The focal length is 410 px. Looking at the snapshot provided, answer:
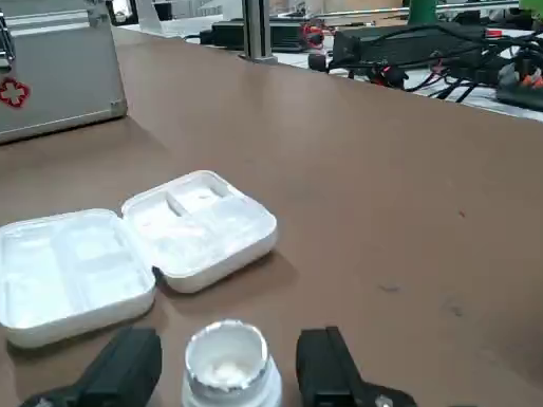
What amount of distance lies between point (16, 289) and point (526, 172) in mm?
378

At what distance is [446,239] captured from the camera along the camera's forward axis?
26.7 centimetres

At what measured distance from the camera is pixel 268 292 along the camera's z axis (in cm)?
22.8

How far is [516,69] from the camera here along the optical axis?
0.512 metres

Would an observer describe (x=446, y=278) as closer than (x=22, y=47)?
Yes

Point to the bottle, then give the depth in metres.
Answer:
[229,388], 0.118 metres

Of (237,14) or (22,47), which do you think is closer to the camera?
(22,47)

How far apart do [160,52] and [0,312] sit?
0.905 meters

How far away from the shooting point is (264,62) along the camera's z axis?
0.784 metres

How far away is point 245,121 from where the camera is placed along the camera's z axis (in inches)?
19.43

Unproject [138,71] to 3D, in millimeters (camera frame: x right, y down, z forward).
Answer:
(-257, -256, 784)

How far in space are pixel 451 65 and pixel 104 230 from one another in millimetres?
605

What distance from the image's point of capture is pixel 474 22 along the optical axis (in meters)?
1.092

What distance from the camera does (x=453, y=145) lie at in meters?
0.403

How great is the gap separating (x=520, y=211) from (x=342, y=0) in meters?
1.225

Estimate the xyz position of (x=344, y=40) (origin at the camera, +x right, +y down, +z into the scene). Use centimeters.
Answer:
(12.9, -28.8, 73.3)

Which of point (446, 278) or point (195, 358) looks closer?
point (195, 358)

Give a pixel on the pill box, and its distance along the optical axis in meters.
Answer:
(122, 256), 0.239 meters

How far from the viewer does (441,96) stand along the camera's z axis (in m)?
0.549
